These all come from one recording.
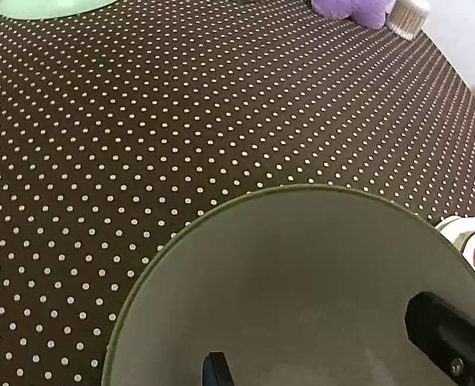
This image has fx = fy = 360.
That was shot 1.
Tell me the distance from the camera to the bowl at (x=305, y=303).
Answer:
13.1 cm
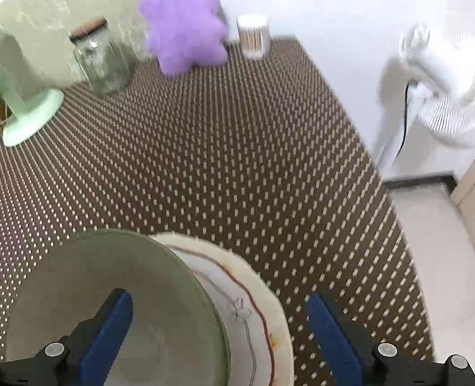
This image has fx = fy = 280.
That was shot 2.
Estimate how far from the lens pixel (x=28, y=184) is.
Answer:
34.9 cm
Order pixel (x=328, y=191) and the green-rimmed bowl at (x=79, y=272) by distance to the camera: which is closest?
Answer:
the green-rimmed bowl at (x=79, y=272)
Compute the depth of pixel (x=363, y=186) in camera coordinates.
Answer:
28.2 cm
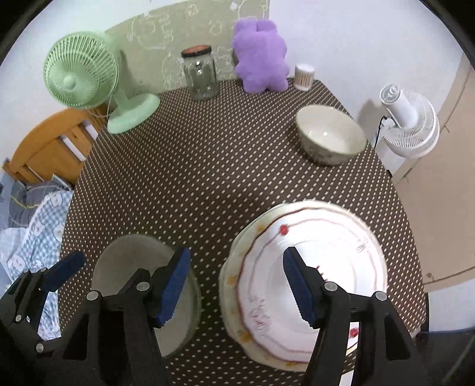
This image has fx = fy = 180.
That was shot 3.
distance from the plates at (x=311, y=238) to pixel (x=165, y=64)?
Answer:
56.0 cm
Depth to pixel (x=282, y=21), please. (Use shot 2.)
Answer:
49.5 cm
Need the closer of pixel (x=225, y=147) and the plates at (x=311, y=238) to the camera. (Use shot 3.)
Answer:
the plates at (x=311, y=238)
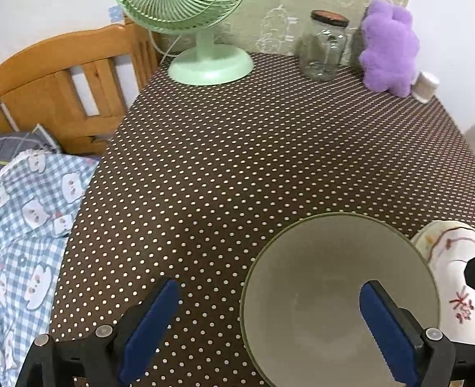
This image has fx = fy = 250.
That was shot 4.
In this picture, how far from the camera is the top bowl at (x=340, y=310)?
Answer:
14.6 cm
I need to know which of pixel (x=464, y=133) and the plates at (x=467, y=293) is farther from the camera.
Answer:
pixel (x=464, y=133)
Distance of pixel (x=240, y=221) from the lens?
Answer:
26.3 cm
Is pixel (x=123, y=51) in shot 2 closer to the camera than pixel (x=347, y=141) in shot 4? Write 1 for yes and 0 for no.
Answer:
0
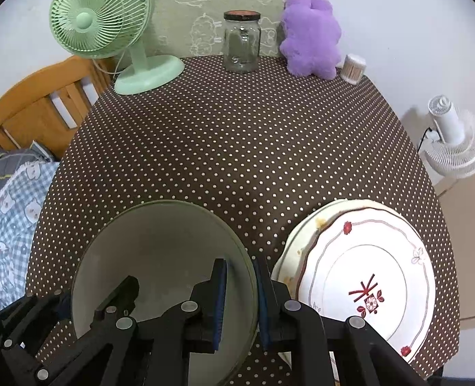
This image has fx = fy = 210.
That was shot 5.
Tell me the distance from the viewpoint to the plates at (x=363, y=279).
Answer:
17.3 cm
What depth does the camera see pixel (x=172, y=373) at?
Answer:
4.1 cm
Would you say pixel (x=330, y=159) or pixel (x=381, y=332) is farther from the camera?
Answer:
pixel (x=330, y=159)
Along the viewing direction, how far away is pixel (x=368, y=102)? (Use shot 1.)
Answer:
34.3 cm
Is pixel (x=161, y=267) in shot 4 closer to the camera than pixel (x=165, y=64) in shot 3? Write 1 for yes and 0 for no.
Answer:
1
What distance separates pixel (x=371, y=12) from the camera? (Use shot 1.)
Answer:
44.0 cm
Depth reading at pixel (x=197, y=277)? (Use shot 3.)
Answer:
22.2 cm
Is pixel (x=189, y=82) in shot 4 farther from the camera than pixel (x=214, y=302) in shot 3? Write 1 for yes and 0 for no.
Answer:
1
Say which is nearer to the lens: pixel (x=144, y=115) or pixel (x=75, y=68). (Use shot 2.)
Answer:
pixel (x=144, y=115)
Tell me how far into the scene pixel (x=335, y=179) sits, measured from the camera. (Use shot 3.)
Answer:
27.6 cm
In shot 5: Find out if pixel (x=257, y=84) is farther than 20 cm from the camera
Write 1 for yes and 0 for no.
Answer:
1
